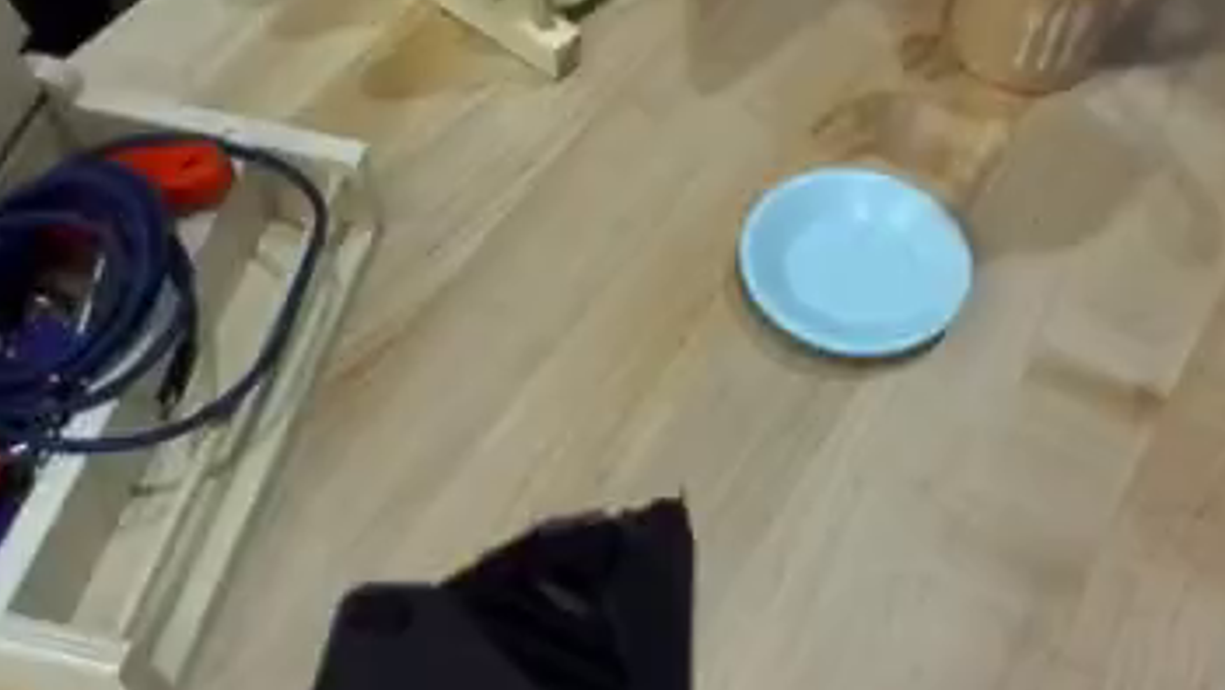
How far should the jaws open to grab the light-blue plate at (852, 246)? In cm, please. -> Around 7.9 cm, I'd say.
